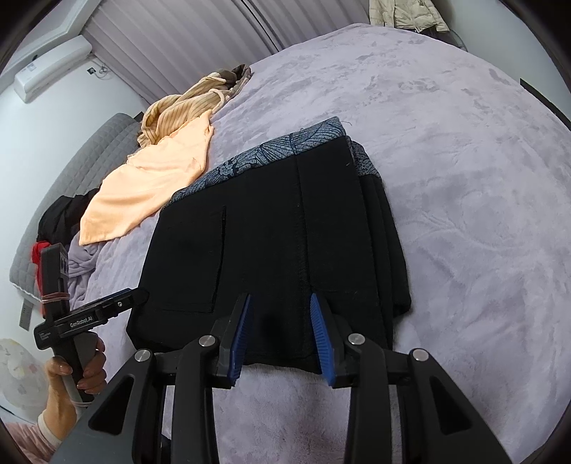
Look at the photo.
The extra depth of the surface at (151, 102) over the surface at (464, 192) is 1.562 meters.
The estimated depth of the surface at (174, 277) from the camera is 0.206 meters.
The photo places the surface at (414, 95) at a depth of 0.218 meters.
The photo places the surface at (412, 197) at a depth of 0.160 meters.
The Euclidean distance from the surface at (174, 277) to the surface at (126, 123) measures 1.983 meters.
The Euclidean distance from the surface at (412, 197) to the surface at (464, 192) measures 0.050 meters.
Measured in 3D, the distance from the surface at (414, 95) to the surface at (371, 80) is 0.112 meters.
